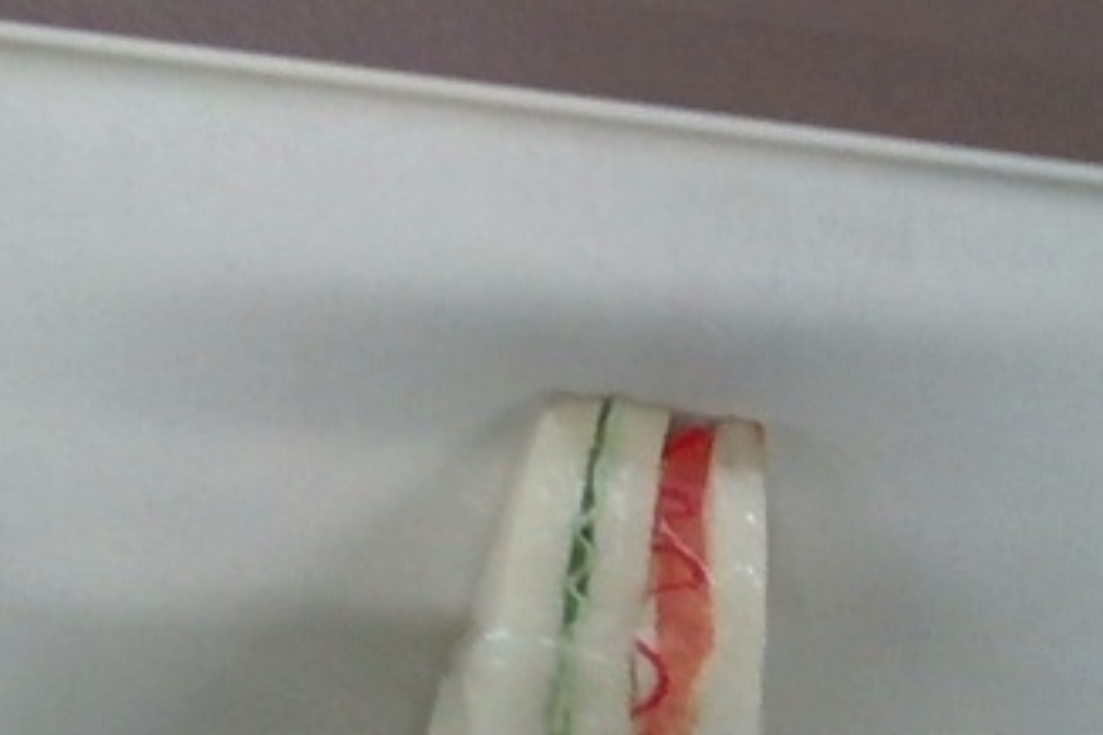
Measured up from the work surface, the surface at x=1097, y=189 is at 0.0 cm.
